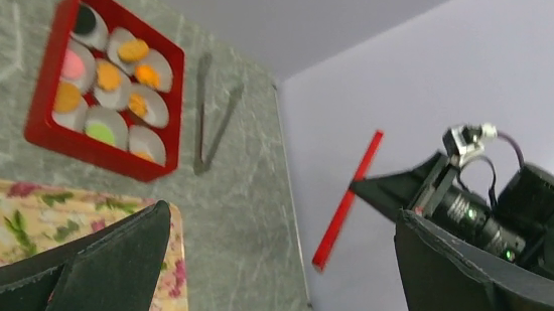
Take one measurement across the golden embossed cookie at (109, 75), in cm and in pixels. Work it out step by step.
Physical span ≈ 4.5 cm
Edges: (109, 62), (109, 91)
Apparent span = 91 - 62 = 29 px
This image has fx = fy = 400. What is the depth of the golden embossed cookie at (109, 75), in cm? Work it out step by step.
Distance from the camera = focal length * physical span / apparent span = 400 * 4.5 / 29 = 62.1 cm
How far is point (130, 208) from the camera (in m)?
0.591
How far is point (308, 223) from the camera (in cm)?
103.7
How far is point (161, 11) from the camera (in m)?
0.791
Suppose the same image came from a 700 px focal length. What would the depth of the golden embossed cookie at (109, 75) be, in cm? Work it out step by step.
Distance from the camera = focal length * physical span / apparent span = 700 * 4.5 / 29 = 108.6 cm
